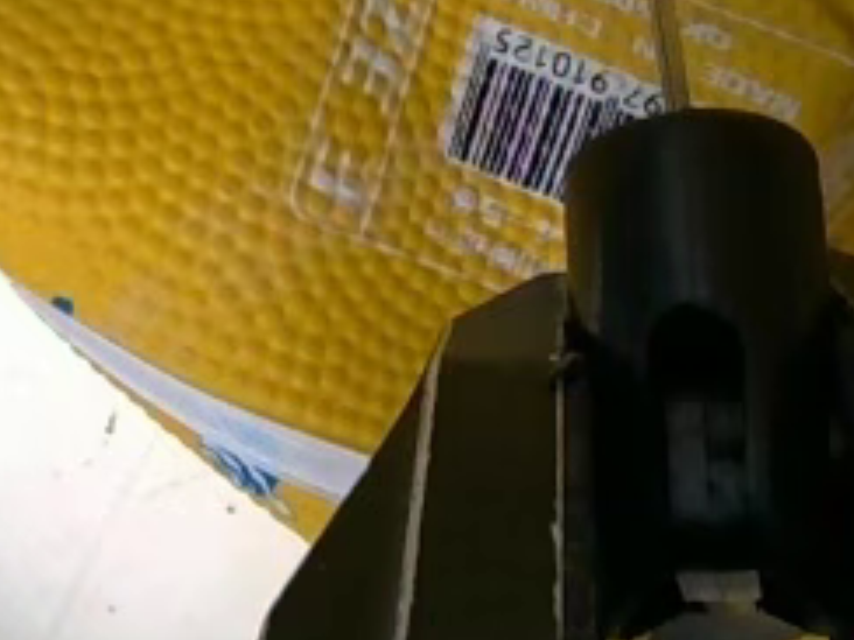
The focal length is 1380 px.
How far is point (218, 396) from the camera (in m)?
0.117
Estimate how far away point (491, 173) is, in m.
0.123
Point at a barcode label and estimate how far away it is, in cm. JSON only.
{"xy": [537, 96], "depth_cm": 12.4}
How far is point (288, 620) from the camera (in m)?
0.068
